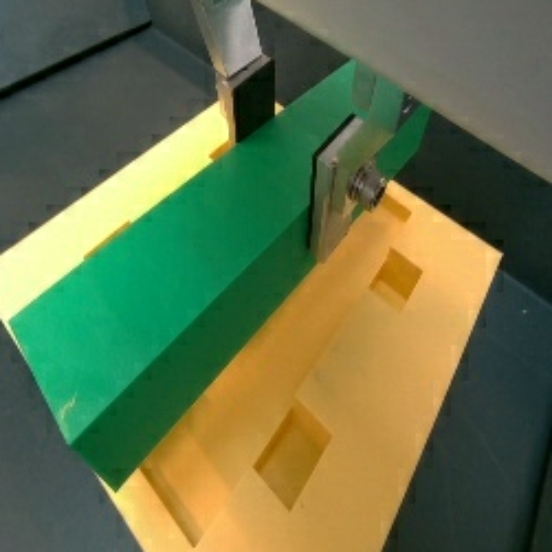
Query: How far is the spot at (434, 126) beyond the spot at (315, 174) as seen from the camera? In inches, please. Answer in a sentence.
Result: Along the viewing axis, the spot at (434, 126) lies beyond the spot at (315, 174) by 6.8 in.
Query: the depth at the spot at (265, 201)? In inches, please. Answer in a sentence.
Result: The estimated depth of the spot at (265, 201) from the camera is 4.7 in.
Query: For this image, determine the depth of the board located at (379, 370). In inches, please. Answer in a sentence.
Result: The camera sees the board located at (379, 370) at a depth of 7.1 in.
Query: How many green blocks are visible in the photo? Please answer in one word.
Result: One
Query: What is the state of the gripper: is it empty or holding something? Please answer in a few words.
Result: Holding a block
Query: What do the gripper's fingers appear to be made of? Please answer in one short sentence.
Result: The gripper's fingers appear to be made mainly of metal.
Query: Out of the spot at (304, 124) and the spot at (73, 418), which one is the farther away? Answer in a sentence.
Result: Measured from the camera, the farther of the spot at (304, 124) and the spot at (73, 418) is the spot at (304, 124).
